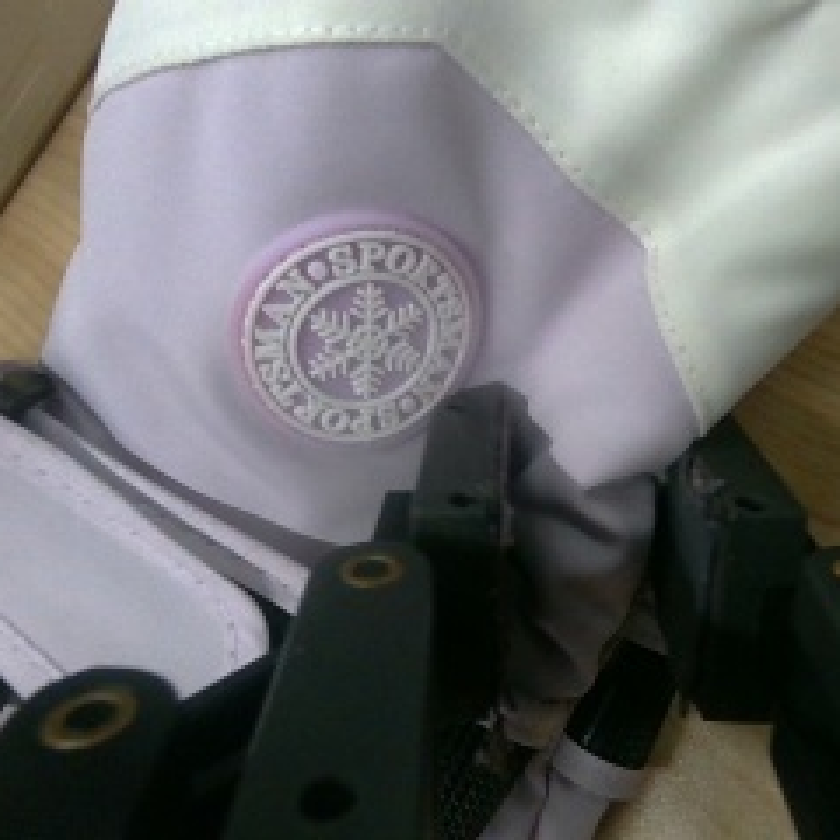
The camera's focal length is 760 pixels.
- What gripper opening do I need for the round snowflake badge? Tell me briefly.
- The round snowflake badge is roughly 1.1 inches across.
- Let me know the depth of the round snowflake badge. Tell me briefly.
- The round snowflake badge lies at roughly 3.5 inches from the camera.
